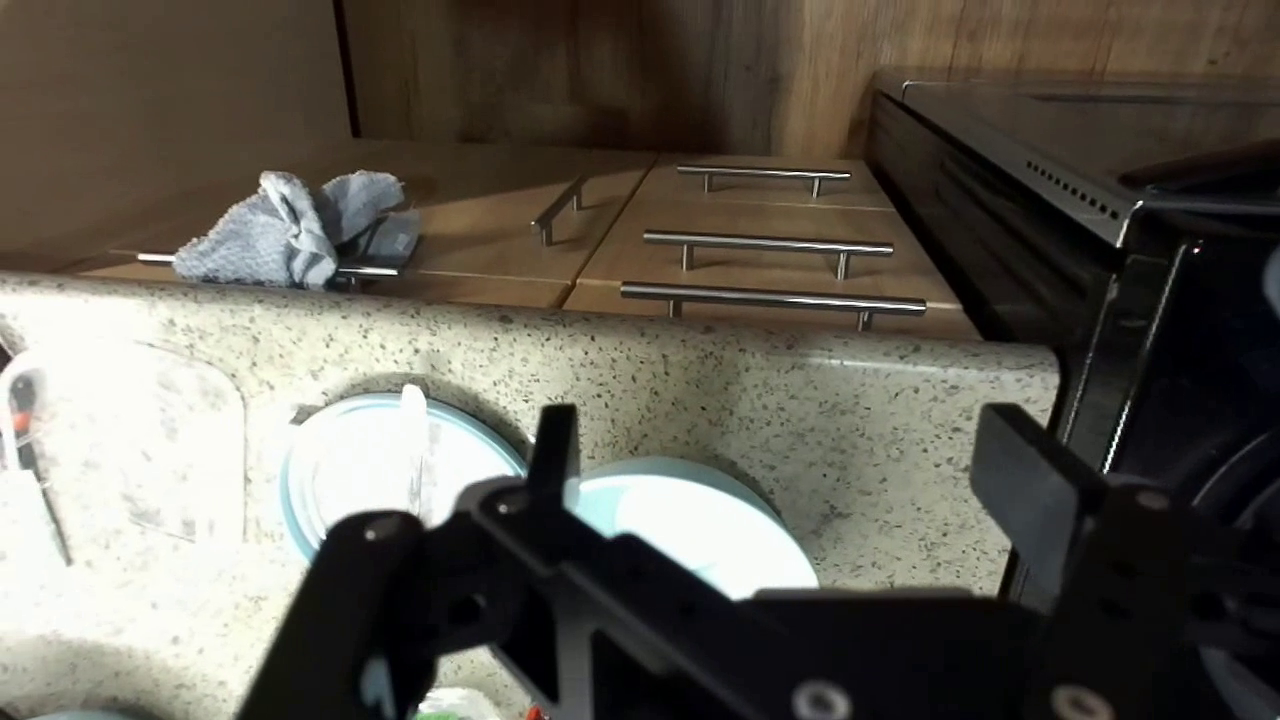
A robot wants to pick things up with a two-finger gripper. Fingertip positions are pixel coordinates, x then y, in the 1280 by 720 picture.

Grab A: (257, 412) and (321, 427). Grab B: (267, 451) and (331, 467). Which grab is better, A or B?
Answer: B

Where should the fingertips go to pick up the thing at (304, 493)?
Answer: [[271, 468], [332, 478]]

